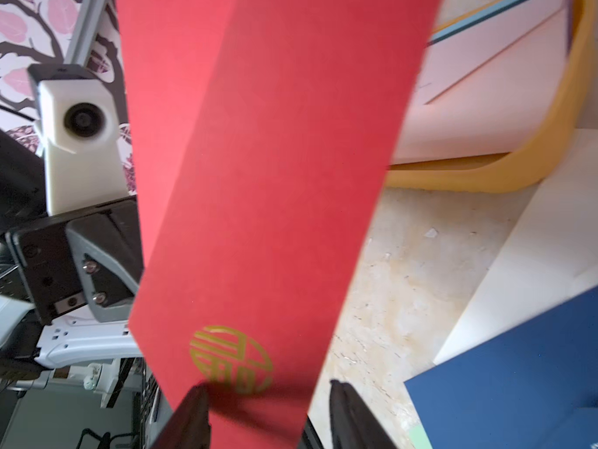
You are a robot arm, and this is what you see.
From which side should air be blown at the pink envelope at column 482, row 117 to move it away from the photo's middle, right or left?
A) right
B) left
B) left

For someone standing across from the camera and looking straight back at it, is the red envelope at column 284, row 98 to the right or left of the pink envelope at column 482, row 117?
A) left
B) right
B) right

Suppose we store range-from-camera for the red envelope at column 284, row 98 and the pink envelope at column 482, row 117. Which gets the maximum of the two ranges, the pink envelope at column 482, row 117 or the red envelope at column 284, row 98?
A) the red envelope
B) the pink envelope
B) the pink envelope

